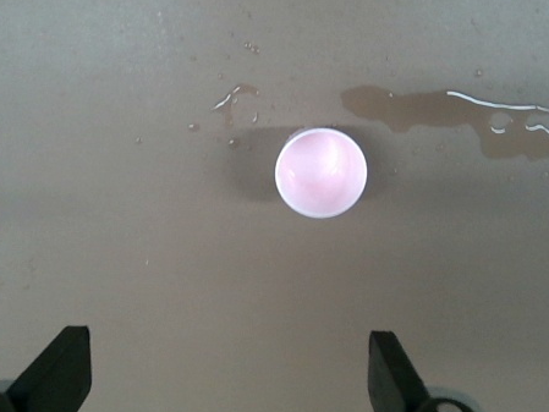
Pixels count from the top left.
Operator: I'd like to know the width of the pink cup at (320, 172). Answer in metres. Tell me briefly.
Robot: A grasp on the pink cup at (320, 172) requires a jaw opening of about 0.080 m.
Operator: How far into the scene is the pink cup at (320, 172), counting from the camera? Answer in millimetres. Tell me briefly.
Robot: From the lens, the pink cup at (320, 172) is about 437 mm away.
